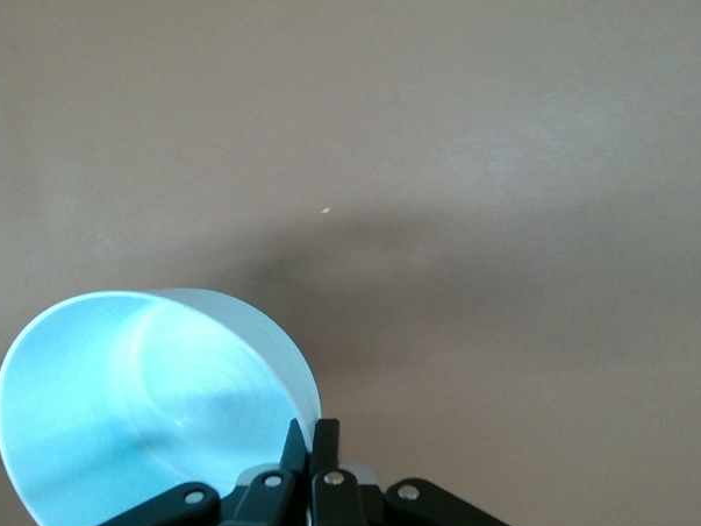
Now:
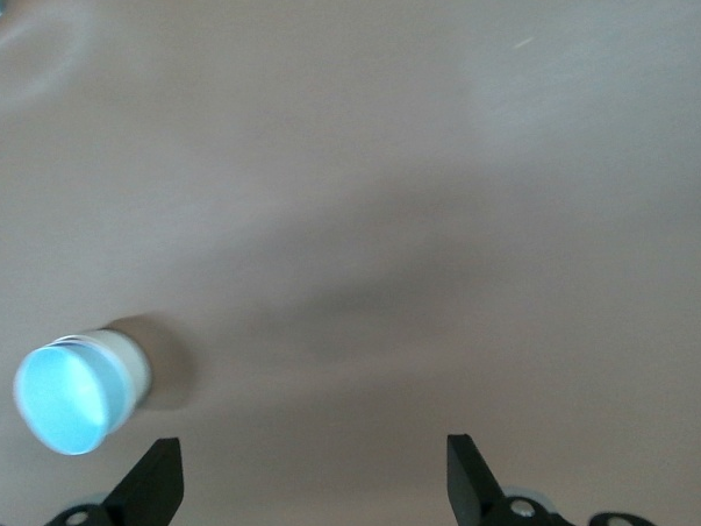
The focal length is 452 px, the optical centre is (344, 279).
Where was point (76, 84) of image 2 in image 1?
out of view
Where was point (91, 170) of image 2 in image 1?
out of view
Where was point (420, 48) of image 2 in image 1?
[231, 191]
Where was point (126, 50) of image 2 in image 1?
out of view
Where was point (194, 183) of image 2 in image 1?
[5, 274]
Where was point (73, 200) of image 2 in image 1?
out of view
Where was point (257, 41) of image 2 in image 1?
[81, 151]
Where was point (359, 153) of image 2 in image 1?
[169, 276]
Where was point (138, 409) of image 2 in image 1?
out of view
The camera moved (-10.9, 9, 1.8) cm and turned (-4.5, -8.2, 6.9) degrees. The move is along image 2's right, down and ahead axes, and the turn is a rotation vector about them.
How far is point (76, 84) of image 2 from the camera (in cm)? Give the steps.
In image 1: out of view, so can't triangulate
Estimated depth ~ 44.8 cm
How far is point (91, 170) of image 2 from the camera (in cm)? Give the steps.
In image 1: out of view, so can't triangulate
Estimated depth ~ 47.1 cm
